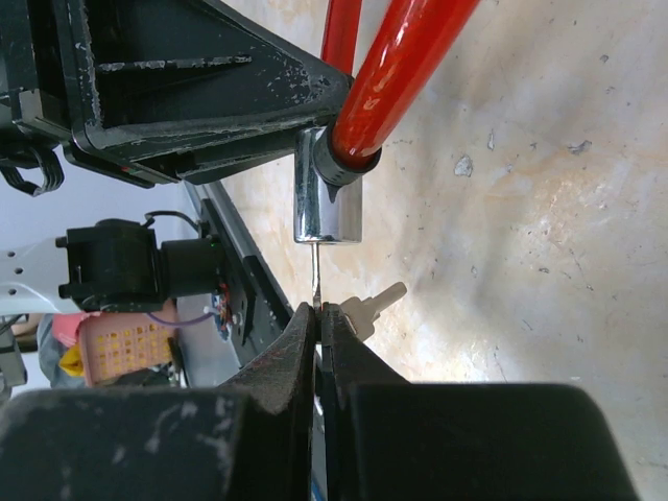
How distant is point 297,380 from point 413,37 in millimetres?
67

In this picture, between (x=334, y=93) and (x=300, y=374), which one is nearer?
(x=300, y=374)

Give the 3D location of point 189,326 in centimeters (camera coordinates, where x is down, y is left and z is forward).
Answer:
(12.9, 25.7, 72.7)

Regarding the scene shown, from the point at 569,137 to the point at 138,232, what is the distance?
0.387 m

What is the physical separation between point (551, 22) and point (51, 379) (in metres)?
0.993

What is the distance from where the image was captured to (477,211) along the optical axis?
148 mm

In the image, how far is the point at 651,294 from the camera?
0.335 feet

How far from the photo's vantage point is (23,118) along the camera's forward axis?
0.381ft

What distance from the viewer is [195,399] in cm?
3.4

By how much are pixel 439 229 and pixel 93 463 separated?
0.498 feet

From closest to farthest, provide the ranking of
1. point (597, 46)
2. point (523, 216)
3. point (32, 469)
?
point (32, 469) → point (597, 46) → point (523, 216)

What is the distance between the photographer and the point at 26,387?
856 millimetres

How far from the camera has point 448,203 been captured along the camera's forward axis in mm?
161

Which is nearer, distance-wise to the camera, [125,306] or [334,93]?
[334,93]

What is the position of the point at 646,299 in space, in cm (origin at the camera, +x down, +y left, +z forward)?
(1.2, -8.0, 10.3)

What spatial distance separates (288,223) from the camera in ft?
1.000

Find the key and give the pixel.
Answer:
(314, 275)

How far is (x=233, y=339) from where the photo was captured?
17.85 inches
